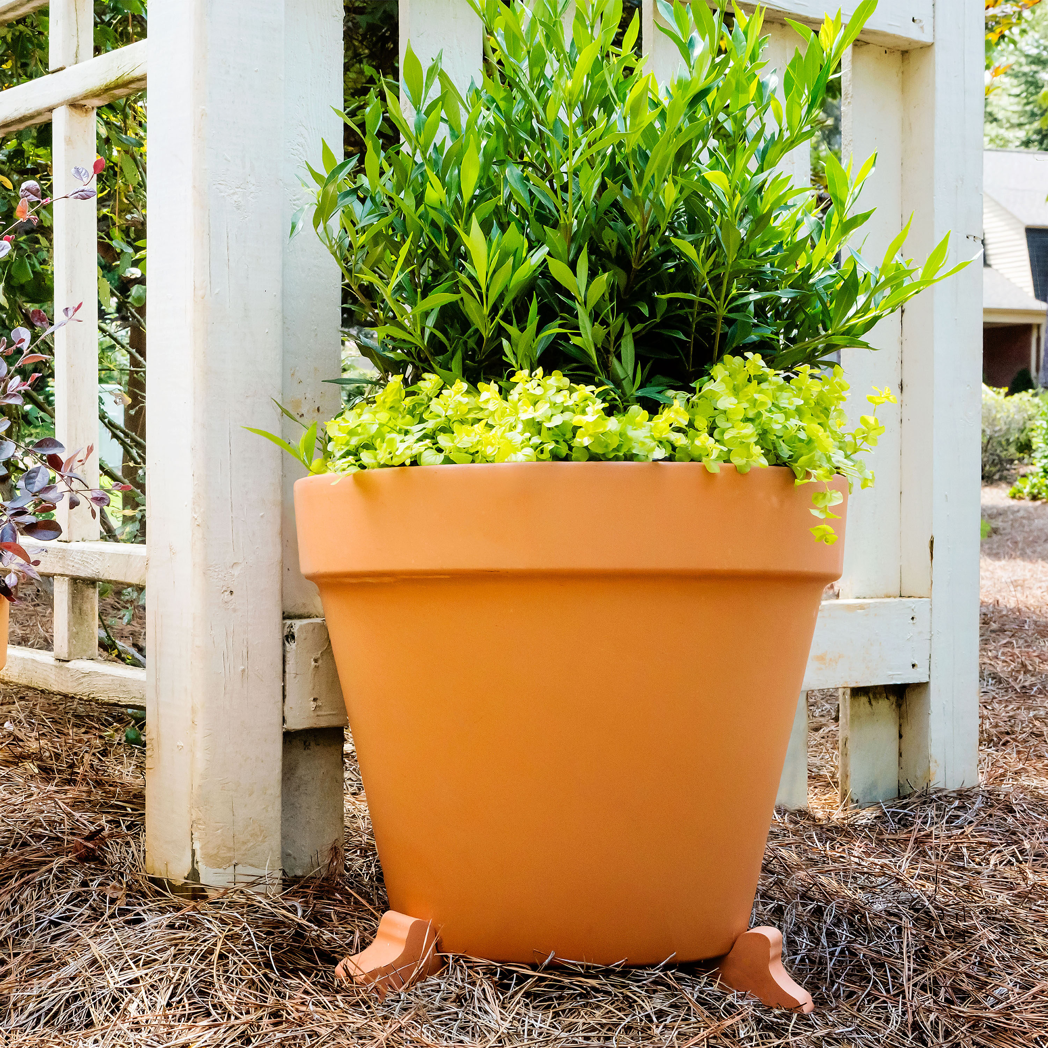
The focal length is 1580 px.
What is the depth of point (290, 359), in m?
1.370
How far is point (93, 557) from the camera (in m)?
1.562
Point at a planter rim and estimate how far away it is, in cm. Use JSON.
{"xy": [559, 520], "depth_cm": 112.8}
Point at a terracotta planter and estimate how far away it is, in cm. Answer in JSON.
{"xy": [571, 693], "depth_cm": 114.8}
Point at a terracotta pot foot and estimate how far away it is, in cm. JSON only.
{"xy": [394, 955], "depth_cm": 118.6}
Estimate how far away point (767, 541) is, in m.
1.162
